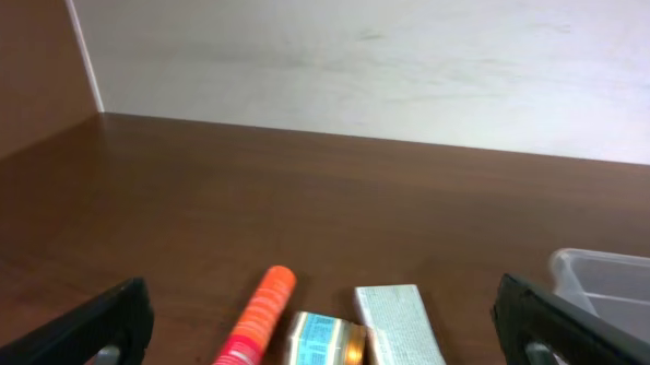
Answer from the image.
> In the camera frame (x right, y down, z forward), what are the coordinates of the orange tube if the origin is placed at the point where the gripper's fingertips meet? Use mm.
[-52, 82, 154]
